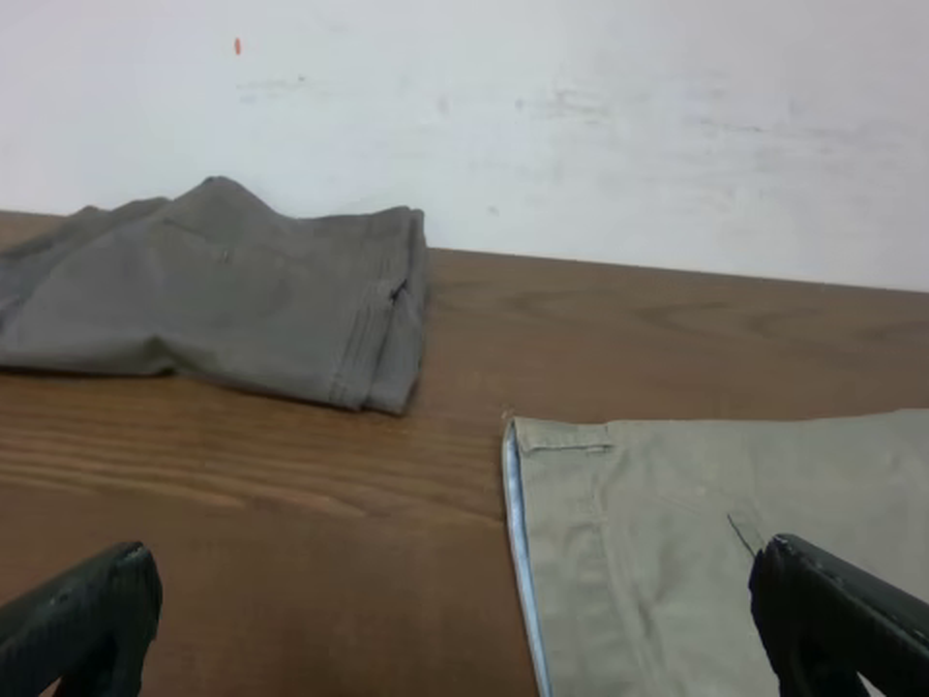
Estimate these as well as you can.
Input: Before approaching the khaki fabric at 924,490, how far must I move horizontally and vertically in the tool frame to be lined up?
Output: right: 27.5cm and down: 16.4cm
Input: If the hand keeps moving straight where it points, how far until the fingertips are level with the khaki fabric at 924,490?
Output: around 22.3cm
